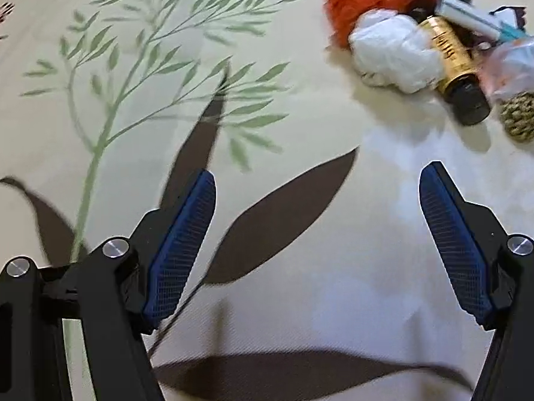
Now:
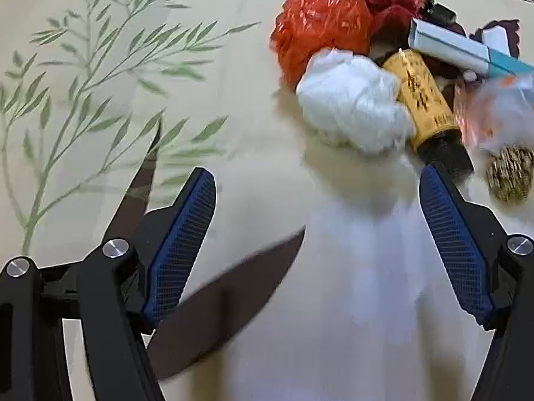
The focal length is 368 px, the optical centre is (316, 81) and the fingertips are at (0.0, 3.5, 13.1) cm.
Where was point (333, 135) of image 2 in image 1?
[379, 75]
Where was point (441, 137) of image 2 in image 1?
[465, 79]
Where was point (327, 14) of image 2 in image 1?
out of view
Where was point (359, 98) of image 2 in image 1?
[404, 41]
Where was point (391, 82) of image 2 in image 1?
[426, 35]
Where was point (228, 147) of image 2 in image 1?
[289, 85]
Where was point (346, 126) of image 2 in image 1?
[393, 64]
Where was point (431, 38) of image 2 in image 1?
[454, 8]
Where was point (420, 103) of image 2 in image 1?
[448, 54]
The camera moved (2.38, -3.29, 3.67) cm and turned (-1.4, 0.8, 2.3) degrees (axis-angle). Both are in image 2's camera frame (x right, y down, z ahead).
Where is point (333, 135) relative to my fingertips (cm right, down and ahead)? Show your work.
Same point in image 1: (379, 75)
Lens distortion: small
With the camera's turn undone = (379, 75) rotated by (1.4, -0.8, -2.3) degrees = (373, 64)
Shift in y = 64 - 135 = -71 px
Pixels from centre = 64 - 81 = -17 px
Depth = (focal length * move down - pixels from centre * move ahead) / shift = (368 * (-3.29) - (-17) * 3.67) / (-71) = (-1210.72 - (-62.39)) / (-71) = -1148.33 / (-71) = 16.2 cm
Right of the camera = (x - centre x) * depth / focal length = (333 - 316) * 16.2 / 368 = 0.7 cm
Down from the camera = (y - centre y) * depth / focal length = (135 - 81) * 16.2 / 368 = 2.4 cm
Offset = (right, down, depth) - fingertips = (0.7, 2.4, 16.2) - (0.0, 3.5, 13.1) = (0.7, -1.1, 3.1) cm
Would closing now pinch that exact spot? no
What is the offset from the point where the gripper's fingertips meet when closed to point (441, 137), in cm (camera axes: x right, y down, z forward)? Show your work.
Same point in image 1: (465, 79)
Lens distortion: small
With the camera's turn undone = (465, 79) rotated by (1.4, -0.8, -2.3) degrees = (459, 64)
Shift in y = 64 - 137 = -73 px
Pixels from centre = 64 - 81 = -17 px
Depth = (focal length * move down - pixels from centre * move ahead) / shift = (368 * (-3.29) - (-17) * 3.67) / (-73) = (-1210.72 - (-62.39)) / (-73) = -1148.33 / (-73) = 15.7 cm
Right of the camera: about 5.6 cm
Down from the camera: about 2.5 cm
Offset = (right, down, depth) - fingertips = (5.6, 2.5, 15.7) - (0.0, 3.5, 13.1) = (5.6, -1.0, 2.6) cm
Would closing now pinch that exact spot? no
